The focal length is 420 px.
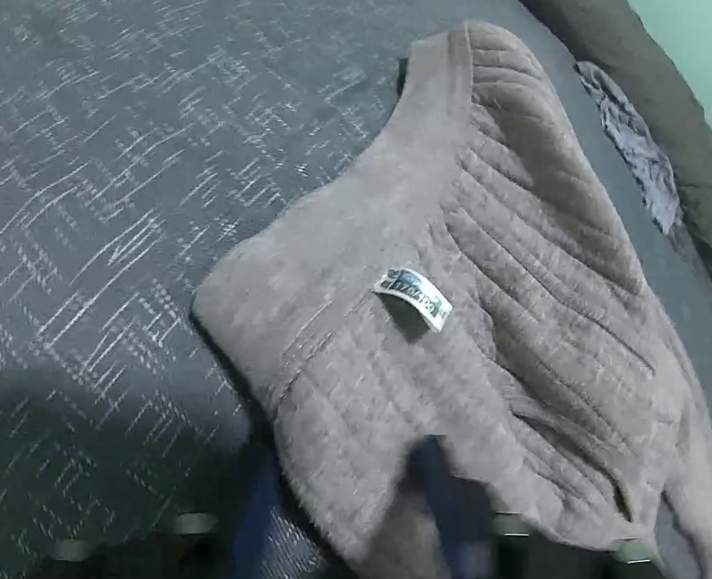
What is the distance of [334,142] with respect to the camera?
0.17 metres

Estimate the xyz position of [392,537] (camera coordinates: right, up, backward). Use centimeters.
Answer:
(1.1, -7.5, -11.1)

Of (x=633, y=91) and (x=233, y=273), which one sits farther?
(x=633, y=91)

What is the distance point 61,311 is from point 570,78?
0.68 meters

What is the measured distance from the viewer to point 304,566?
0.10m

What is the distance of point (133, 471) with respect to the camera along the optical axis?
3.48 inches

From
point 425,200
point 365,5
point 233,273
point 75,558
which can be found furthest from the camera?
point 365,5

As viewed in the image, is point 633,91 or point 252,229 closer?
point 252,229

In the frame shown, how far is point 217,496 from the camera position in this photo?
0.318 ft

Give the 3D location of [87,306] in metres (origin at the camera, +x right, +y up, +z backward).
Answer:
(-0.072, -0.003, -0.096)

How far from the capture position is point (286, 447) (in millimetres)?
110

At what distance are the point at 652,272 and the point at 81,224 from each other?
53.0 centimetres

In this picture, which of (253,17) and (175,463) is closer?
(175,463)

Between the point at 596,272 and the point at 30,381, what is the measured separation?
0.737 ft

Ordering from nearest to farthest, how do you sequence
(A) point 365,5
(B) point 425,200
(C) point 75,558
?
1. (C) point 75,558
2. (B) point 425,200
3. (A) point 365,5

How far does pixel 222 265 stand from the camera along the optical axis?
0.12 meters

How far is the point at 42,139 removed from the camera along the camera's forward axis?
10.0 cm

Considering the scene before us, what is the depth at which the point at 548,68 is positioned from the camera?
0.47m

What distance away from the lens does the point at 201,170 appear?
0.13 meters

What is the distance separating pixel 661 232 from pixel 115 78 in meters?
0.70

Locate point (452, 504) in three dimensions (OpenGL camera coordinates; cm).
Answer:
(2.2, -4.7, -8.4)

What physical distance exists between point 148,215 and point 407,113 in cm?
13.5

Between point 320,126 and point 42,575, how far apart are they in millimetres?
176
